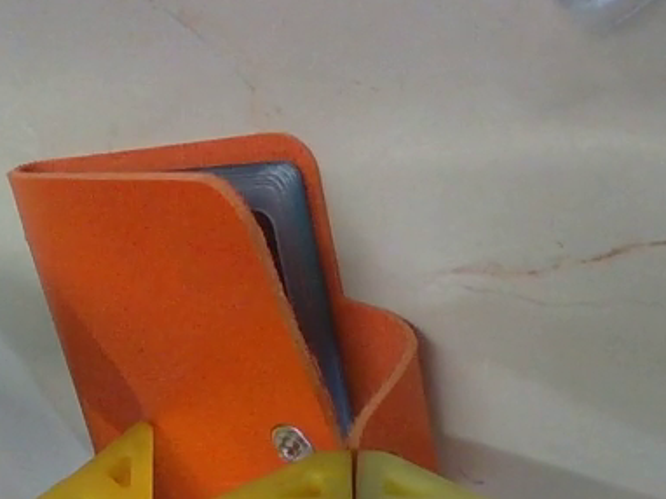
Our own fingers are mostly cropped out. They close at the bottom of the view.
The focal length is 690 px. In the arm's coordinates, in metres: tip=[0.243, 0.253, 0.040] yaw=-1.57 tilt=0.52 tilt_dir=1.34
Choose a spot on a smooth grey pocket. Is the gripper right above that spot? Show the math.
Smooth grey pocket: at (304, 259)
Where the gripper would land: (406, 422)
Offset right in the picture ≈ -0.023 m
Offset up in the picture ≈ 0.021 m
Picture right, in the arm's axes = (cos(yaw), sin(yaw)) = (cos(-1.57), sin(-1.57)) = (0.001, -1.000)
Picture up, in the arm's axes = (-sin(yaw), cos(yaw)) = (1.000, 0.001)
Move = offset right · picture right + offset up · picture up = -0.023 · (0.001, -1.000) + 0.021 · (1.000, 0.001) = (0.021, 0.023) m
Goal = tip + move = (0.243, 0.253) + (0.021, 0.023) = (0.264, 0.276) m
Distance to move = √(0.021² + 0.023²) = 0.031 m
Lined up (within 0.02 m)? 0.031 ≥ 0.02, so no
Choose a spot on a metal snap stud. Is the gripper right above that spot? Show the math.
Metal snap stud: at (288, 438)
Where the gripper would land: (406, 422)
Offset right in the picture ≈ -0.019 m
Offset up in the picture ≈ -0.007 m
Picture right, in the arm's axes = (cos(yaw), sin(yaw)) = (cos(-1.57), sin(-1.57)) = (0.001, -1.000)
Picture up, in the arm's axes = (-sin(yaw), cos(yaw)) = (1.000, 0.001)
Move = offset right · picture right + offset up · picture up = -0.019 · (0.001, -1.000) + (-0.007) · (1.000, 0.001) = (-0.007, 0.019) m
Goal = tip + move = (0.243, 0.253) + (-0.007, 0.019) = (0.236, 0.272) m
Distance to move = √((-0.007)² + 0.019²) = 0.02025 m
Lined up (within 0.02 m)? 0.02025 ≥ 0.02, so no
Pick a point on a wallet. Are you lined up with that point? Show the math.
Wallet: at (164, 309)
Where the gripper would land: (406, 422)
Offset right in the picture ≈ -0.045 m
Offset up in the picture ≈ 0.011 m
Picture right, in the arm's axes = (cos(yaw), sin(yaw)) = (cos(-1.57), sin(-1.57)) = (0.001, -1.000)
Picture up, in the arm's axes = (-sin(yaw), cos(yaw)) = (1.000, 0.001)
Move = offset right · picture right + offset up · picture up = -0.045 · (0.001, -1.000) + 0.011 · (1.000, 0.001) = (0.011, 0.045) m
Goal = tip + move = (0.243, 0.253) + (0.011, 0.045) = (0.254, 0.298) m
Distance to move = √(0.011² + 0.045²) = 0.046 m
Lined up (within 0.02 m)? 0.046 ≥ 0.02, so no
